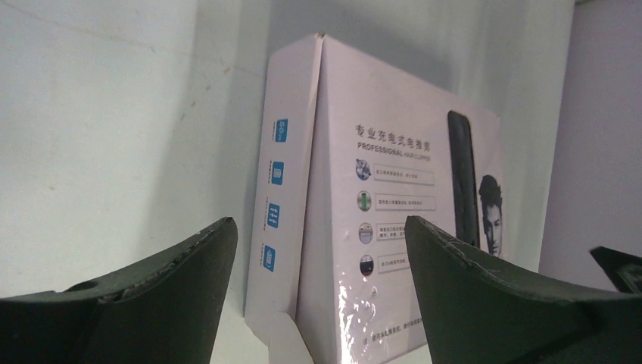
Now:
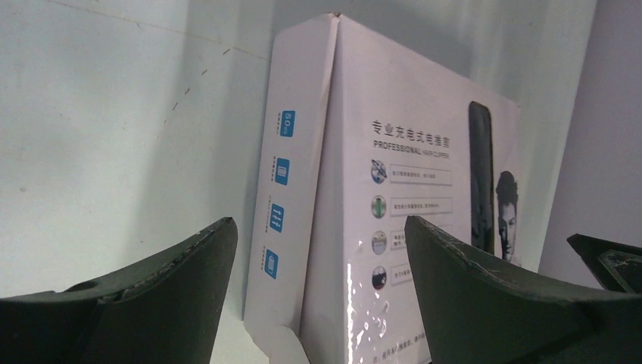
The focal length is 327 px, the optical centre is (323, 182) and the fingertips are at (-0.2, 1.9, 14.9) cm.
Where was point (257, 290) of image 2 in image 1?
[257, 284]
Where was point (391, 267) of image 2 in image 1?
[378, 256]
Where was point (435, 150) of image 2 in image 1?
[416, 153]
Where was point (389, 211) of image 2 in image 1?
[374, 206]
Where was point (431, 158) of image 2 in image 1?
[413, 159]
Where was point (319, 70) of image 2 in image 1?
[308, 83]
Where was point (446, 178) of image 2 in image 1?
[428, 178]
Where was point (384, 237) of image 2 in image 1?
[370, 229]
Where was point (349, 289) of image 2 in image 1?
[338, 274]
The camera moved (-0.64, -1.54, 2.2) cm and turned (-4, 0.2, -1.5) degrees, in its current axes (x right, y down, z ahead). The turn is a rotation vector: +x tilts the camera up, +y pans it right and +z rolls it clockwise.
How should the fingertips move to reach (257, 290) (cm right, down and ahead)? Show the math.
In image 1: (257, 284)
Lens distortion: small
Without the rotation = (257, 284) rotated by (4, -0.2, 1.5) degrees = (255, 258)
Parallax in y = 258 - 290 = -32 px
Pixels from centre = 258 - 182 = 76 px
Depth = (focal length * move down - pixels from centre * move ahead) / parallax = (327 * (-1.54) - 76 * 2.2) / (-32) = (-503.58 - 167.2) / (-32) = -670.78 / (-32) = 21.0 cm
Right of the camera = (x - centre x) * depth / focal length = (257 - 323) * 21.0 / 327 = -4.2 cm
Down from the camera = (y - centre y) * depth / focal length = (290 - 182) * 21.0 / 327 = 6.9 cm
Offset = (right, down, depth) - fingertips = (-4.2, 6.9, 21.0) - (-0.2, 1.9, 14.9) = (-4.0, 5.0, 6.1) cm
Between the fingers? no
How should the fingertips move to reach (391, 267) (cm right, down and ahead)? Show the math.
In image 1: (378, 256)
Lens distortion: small
Without the rotation = (378, 256) rotated by (4, -0.2, 1.5) degrees = (374, 234)
Parallax in y = 234 - 267 = -33 px
Pixels from centre = 234 - 182 = 52 px
Depth = (focal length * move down - pixels from centre * move ahead) / parallax = (327 * (-1.54) - 52 * 2.2) / (-33) = (-503.58 - 114.4) / (-33) = -617.98 / (-33) = 18.7 cm
Right of the camera = (x - centre x) * depth / focal length = (391 - 323) * 18.7 / 327 = 3.9 cm
Down from the camera = (y - centre y) * depth / focal length = (267 - 182) * 18.7 / 327 = 4.9 cm
Offset = (right, down, depth) - fingertips = (3.9, 4.9, 18.7) - (-0.2, 1.9, 14.9) = (4.1, 3.0, 3.8) cm
Between the fingers? no
